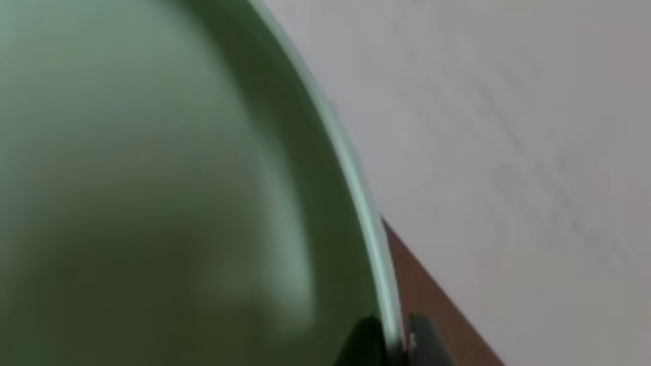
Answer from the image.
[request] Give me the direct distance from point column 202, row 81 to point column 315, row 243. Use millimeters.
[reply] 38 millimeters
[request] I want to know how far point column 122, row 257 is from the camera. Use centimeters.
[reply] 13.7 centimeters
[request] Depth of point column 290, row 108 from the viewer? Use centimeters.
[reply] 11.9 centimeters
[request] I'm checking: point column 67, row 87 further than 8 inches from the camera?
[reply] Nope
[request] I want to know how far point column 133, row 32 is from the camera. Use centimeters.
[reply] 12.9 centimeters
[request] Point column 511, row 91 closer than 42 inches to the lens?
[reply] Yep
